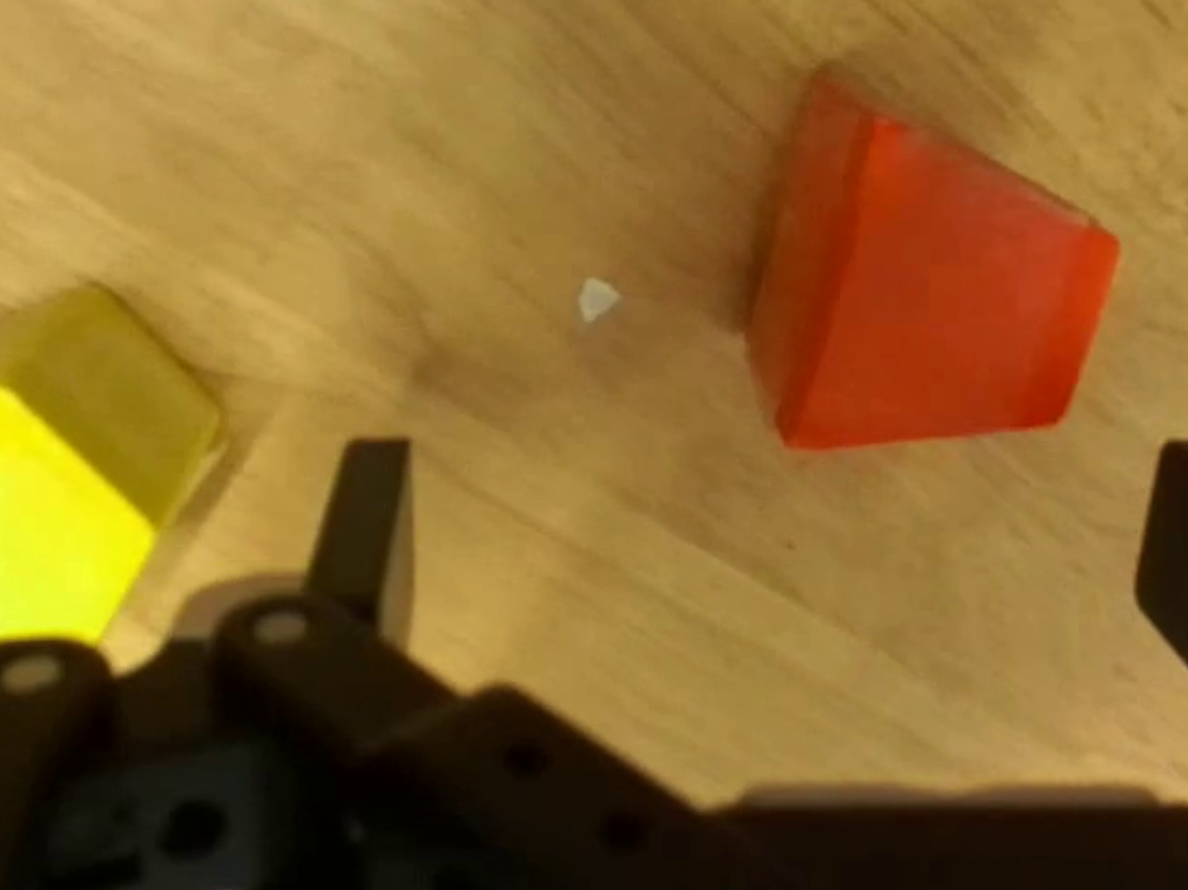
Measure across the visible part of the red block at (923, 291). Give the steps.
Real size ≈ 3.5 cm
Edge pixels: (874, 441), (971, 150)
Apparent size = √((971 − 874)² + (441 − 150)²) = 307 px
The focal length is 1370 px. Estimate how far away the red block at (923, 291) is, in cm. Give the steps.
Depth = focal length × real size / apparent size = 1370 × 3.5 / 307 = 15.6 cm
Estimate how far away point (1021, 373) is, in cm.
15.6
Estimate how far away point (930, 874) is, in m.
0.088
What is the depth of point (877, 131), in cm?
14.8
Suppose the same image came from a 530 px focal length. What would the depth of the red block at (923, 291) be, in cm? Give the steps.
Depth = focal length × real size / apparent size = 530 × 3.5 / 307 = 6.0 cm
